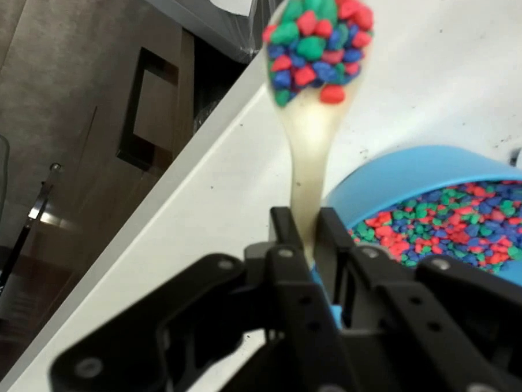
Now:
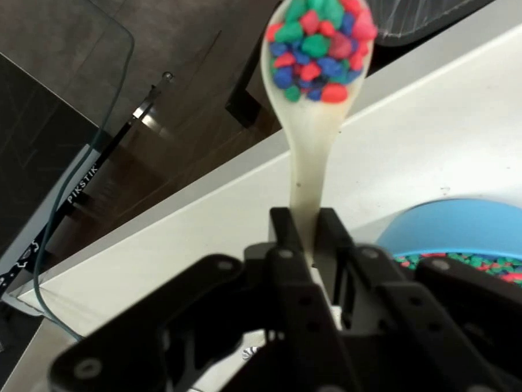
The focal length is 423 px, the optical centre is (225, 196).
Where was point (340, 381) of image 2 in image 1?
on the gripper
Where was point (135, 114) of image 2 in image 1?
[31, 215]
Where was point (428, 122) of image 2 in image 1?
hidden
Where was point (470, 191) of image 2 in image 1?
[388, 145]
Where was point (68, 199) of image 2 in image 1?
out of view
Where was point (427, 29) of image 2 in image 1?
hidden
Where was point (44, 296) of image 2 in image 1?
out of view
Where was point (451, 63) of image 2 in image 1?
hidden
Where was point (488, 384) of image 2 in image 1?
on the gripper
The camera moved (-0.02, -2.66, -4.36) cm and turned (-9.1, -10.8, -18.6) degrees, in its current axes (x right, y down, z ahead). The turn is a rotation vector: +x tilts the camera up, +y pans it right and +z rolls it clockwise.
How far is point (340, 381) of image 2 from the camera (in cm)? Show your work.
Same point in image 1: it moves with the camera, so can't triangulate
Estimated depth ≈ 7.1 cm
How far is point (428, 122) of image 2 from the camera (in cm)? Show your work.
Same point in image 1: hidden, so can't triangulate
Estimated depth ≈ 25.9 cm
